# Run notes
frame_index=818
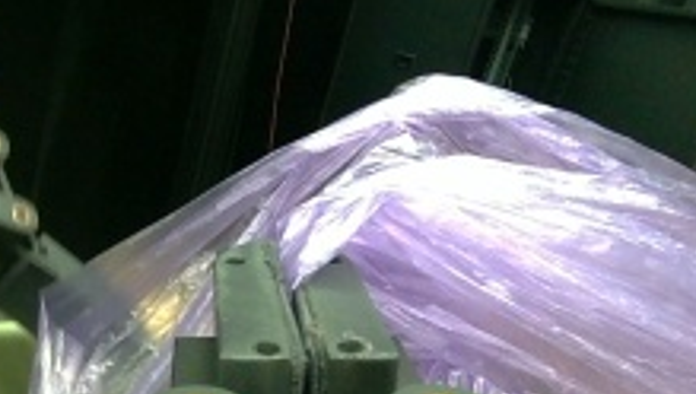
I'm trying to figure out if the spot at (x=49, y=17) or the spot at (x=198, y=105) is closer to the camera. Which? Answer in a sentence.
Between the spot at (x=198, y=105) and the spot at (x=49, y=17), the nearer to the camera turns out to be the spot at (x=49, y=17).
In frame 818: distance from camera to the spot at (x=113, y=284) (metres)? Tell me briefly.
The spot at (x=113, y=284) is at a depth of 0.14 m.
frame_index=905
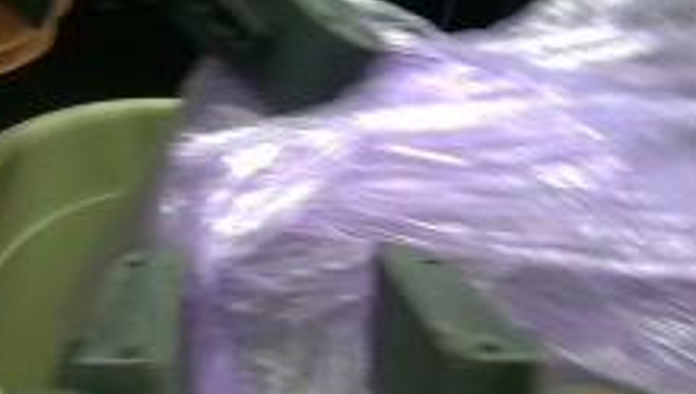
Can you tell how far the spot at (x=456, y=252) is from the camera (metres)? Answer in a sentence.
Judging by eye, the spot at (x=456, y=252) is 0.11 m from the camera.
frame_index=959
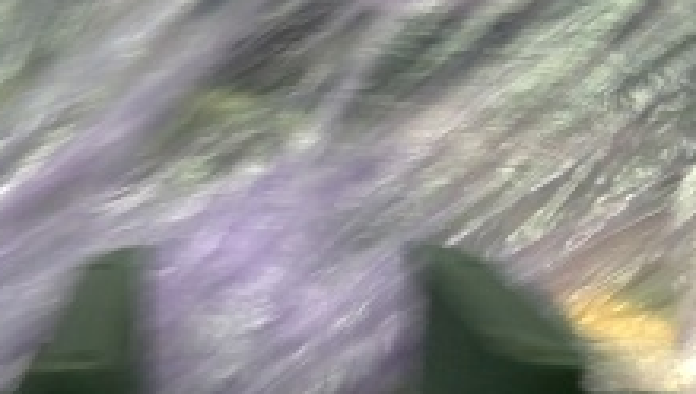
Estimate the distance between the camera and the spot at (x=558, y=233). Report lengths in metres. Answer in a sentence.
In this image, the depth of the spot at (x=558, y=233) is roughly 0.12 m.
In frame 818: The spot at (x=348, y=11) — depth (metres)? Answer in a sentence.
The spot at (x=348, y=11) lies at roughly 1.52 m from the camera.
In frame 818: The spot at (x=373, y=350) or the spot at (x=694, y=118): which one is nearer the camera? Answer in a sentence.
In the comparison between the spot at (x=373, y=350) and the spot at (x=694, y=118), the closer to the camera is the spot at (x=373, y=350).
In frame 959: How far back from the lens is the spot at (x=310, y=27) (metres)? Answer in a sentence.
Relative to the camera, the spot at (x=310, y=27) sits at a depth of 0.13 m.
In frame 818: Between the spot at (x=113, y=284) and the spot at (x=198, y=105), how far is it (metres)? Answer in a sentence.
The direct distance between the spot at (x=198, y=105) and the spot at (x=113, y=284) works out to 1.44 m.
